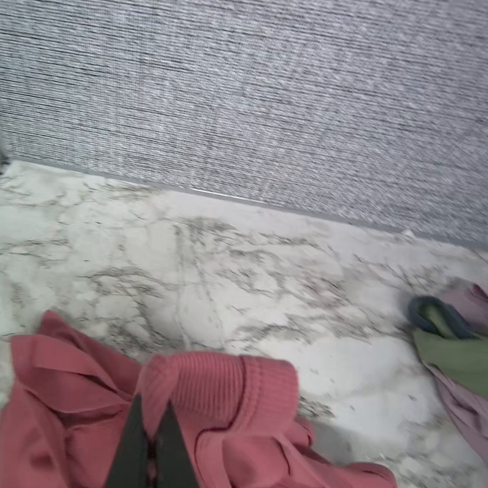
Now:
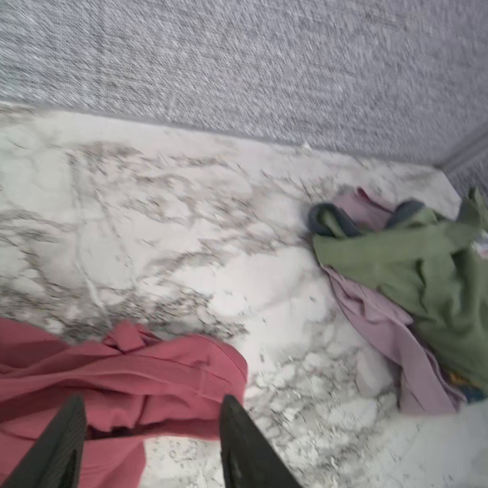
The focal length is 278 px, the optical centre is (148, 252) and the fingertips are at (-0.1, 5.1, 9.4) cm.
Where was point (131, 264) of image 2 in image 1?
[221, 326]
